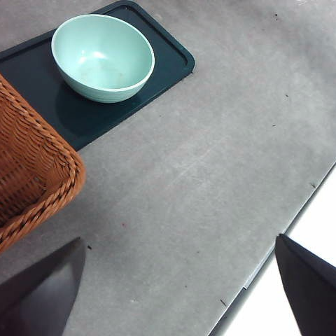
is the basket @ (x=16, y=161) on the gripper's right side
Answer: no
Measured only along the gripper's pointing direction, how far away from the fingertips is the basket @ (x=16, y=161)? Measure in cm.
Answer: 22.5 cm
